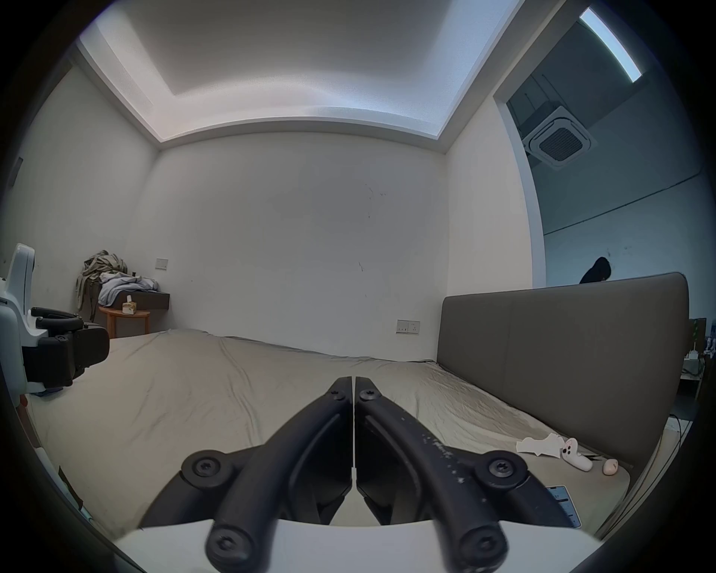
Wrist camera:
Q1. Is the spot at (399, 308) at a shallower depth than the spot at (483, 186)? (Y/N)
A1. N

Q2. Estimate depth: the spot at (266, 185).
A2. 1.50 metres

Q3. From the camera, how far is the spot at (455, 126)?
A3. 1.29 metres

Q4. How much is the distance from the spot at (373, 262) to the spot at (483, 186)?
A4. 0.94 metres

